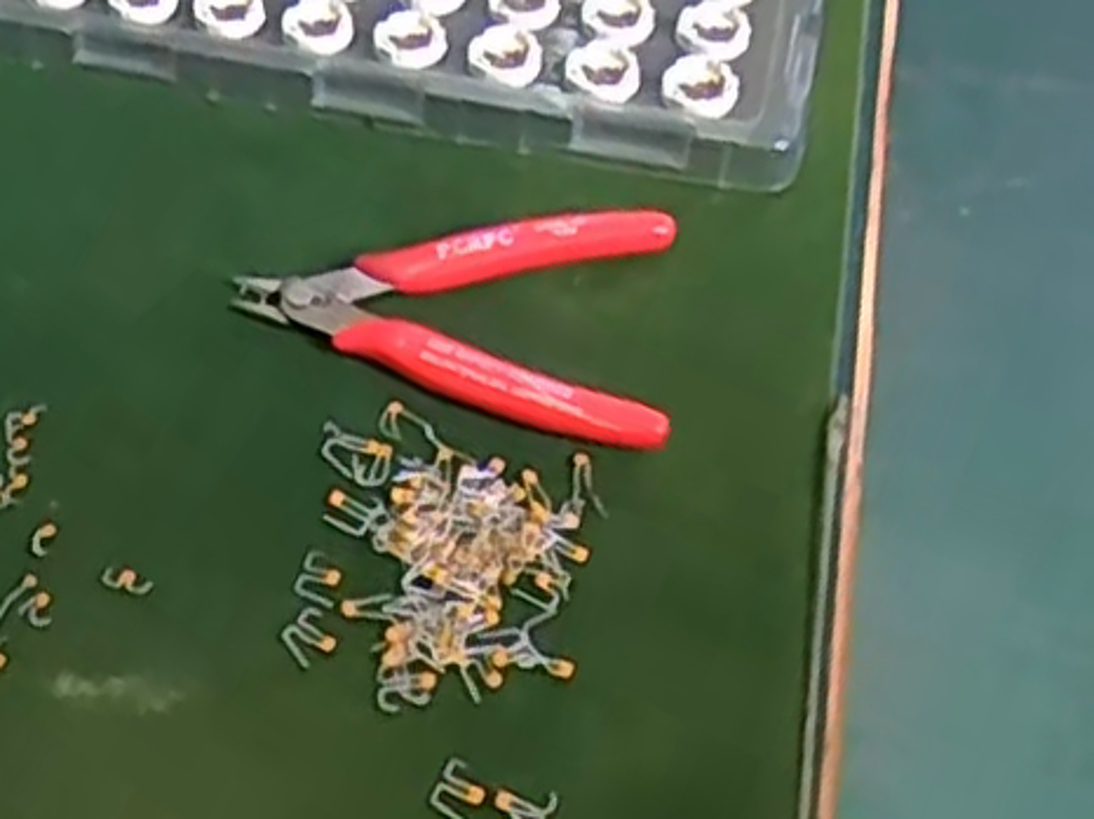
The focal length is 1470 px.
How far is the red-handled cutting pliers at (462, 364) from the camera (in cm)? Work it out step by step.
Opposite edges: (235, 279), (667, 438)
Actual size across the line of sight: about 13.1 cm
Apparent size = sqrt((667 - 235)^2 + (438 - 279)^2) = 460 px
Distance = focal length * actual size / apparent size = 1470 * 13.1 / 460 = 41.9 cm
